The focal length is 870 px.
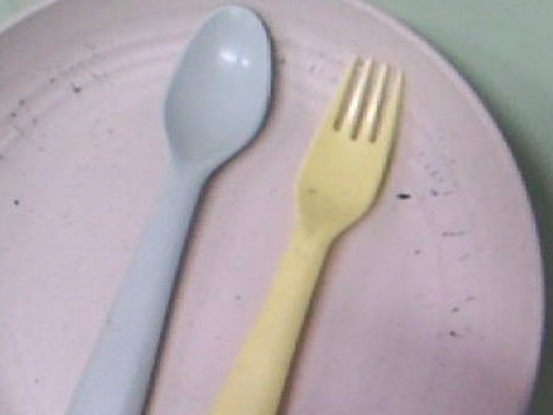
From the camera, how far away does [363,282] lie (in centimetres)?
26.3

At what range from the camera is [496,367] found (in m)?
0.237

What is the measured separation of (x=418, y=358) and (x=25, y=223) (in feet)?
0.422

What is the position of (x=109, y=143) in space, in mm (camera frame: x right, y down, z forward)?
(-53, -20, 285)

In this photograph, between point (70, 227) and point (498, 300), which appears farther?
point (70, 227)

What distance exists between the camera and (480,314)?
0.248 m

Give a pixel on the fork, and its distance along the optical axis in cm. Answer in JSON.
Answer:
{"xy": [287, 307], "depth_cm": 25.9}

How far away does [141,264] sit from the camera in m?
0.264

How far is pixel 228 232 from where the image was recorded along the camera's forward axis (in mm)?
272

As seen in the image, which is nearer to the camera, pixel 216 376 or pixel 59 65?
pixel 216 376

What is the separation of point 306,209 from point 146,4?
8.3 centimetres

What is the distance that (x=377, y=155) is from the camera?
0.268 m

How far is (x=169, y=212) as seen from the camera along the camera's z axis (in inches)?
10.53

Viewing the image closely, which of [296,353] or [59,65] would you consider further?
[59,65]

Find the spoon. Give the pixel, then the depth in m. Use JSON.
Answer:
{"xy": [162, 237], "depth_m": 0.265}

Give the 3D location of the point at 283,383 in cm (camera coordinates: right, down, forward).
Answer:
(0.2, 5.1, 25.4)

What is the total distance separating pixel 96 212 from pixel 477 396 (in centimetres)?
12.9

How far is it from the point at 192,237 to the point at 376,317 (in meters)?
0.061

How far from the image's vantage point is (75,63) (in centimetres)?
28.7

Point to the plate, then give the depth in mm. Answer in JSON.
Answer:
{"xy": [438, 291], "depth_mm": 258}
